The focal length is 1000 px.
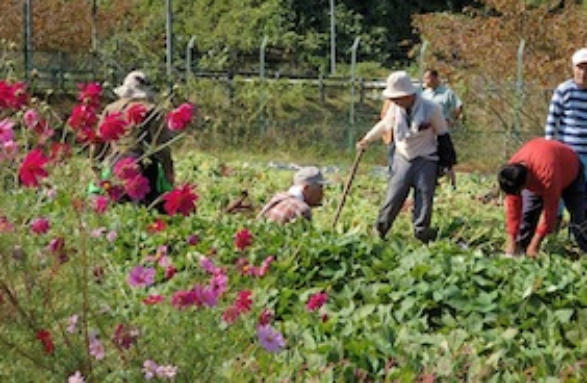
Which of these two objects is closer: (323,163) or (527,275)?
(527,275)

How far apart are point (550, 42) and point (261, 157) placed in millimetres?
5235

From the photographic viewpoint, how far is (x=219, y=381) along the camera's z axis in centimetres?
247

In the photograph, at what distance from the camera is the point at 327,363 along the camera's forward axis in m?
3.74

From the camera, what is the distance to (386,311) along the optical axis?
14.2 feet

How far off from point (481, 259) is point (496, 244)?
239 cm

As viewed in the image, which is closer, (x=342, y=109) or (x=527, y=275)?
(x=527, y=275)

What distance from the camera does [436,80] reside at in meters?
9.54

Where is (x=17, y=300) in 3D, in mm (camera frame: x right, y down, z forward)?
(-638, 252, 2444)

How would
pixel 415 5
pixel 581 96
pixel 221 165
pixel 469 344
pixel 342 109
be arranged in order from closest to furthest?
pixel 469 344 → pixel 581 96 → pixel 221 165 → pixel 342 109 → pixel 415 5

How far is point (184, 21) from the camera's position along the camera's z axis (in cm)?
3636

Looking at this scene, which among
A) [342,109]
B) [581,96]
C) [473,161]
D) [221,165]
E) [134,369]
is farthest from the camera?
[342,109]

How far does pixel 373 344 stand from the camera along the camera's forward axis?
3785 mm

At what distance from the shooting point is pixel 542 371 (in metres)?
3.52

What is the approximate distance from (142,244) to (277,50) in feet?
89.6

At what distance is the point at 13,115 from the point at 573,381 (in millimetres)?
2016

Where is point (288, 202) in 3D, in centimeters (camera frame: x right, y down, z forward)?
(-3, 7, 647)

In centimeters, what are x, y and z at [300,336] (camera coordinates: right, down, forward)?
(3, 56, 396)

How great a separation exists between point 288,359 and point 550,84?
497 inches

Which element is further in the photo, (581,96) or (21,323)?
(581,96)

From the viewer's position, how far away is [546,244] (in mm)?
6519

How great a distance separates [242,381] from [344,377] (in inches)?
40.5

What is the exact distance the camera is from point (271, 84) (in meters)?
17.9
